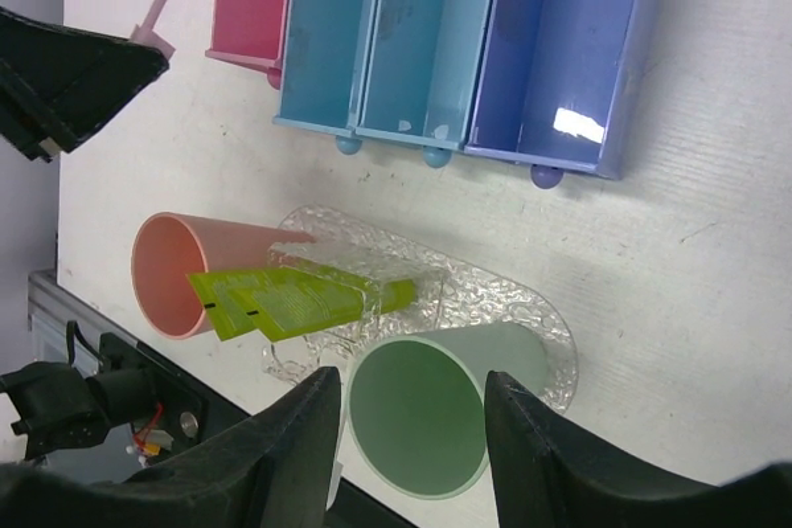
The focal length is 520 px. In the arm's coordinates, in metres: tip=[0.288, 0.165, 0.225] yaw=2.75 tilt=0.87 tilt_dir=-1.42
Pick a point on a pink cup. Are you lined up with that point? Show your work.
Pink cup: pixel (177, 245)
Going straight down, the gripper lands at: (592, 299)
Offset right in the image ~ -0.286 m
Offset up in the image ~ 0.031 m
Image right, in the arm's axes = (cos(yaw), sin(yaw)) = (cos(2.75), sin(2.75)) = (-0.924, 0.382)
Image up, in the arm's axes = (-sin(yaw), cos(yaw)) = (-0.382, -0.924)
Move = offset right * image right + offset up * image up = -0.286 * (-0.924, 0.382) + 0.031 * (-0.382, -0.924) = (0.252, -0.138) m
Target = tip + move = (0.288, 0.165) + (0.252, -0.138) = (0.540, 0.027) m
Length of the move = sqrt(0.252**2 + (-0.138)**2) = 0.287 m
Lined up (within 0.02 m)? 0.287 >= 0.02, so no
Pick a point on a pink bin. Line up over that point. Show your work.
Pink bin: pixel (247, 32)
Going straight down, the gripper lands at: (592, 299)
Offset right in the image ~ -0.253 m
Offset up in the image ~ 0.192 m
Image right, in the arm's axes = (cos(yaw), sin(yaw)) = (cos(2.75), sin(2.75)) = (-0.924, 0.382)
Image up, in the arm's axes = (-sin(yaw), cos(yaw)) = (-0.382, -0.924)
Move = offset right * image right + offset up * image up = -0.253 * (-0.924, 0.382) + 0.192 * (-0.382, -0.924) = (0.160, -0.274) m
Target = tip + move = (0.288, 0.165) + (0.160, -0.274) = (0.448, -0.109) m
Length of the move = sqrt(0.160**2 + (-0.274)**2) = 0.317 m
Lined up before the move (within 0.02 m)? 0.317 >= 0.02, so no
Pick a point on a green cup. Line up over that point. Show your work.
Green cup: pixel (415, 389)
Going straight down, the gripper lands at: (592, 299)
Offset right in the image ~ -0.087 m
Offset up in the image ~ -0.054 m
Image right, in the arm's axes = (cos(yaw), sin(yaw)) = (cos(2.75), sin(2.75)) = (-0.924, 0.382)
Image up, in the arm's axes = (-sin(yaw), cos(yaw)) = (-0.382, -0.924)
Move = offset right * image right + offset up * image up = -0.087 * (-0.924, 0.382) + (-0.054) * (-0.382, -0.924) = (0.101, 0.017) m
Target = tip + move = (0.288, 0.165) + (0.101, 0.017) = (0.389, 0.182) m
Length of the move = sqrt(0.101**2 + 0.017**2) = 0.102 m
Lined up before the move (within 0.02 m)? 0.102 >= 0.02, so no
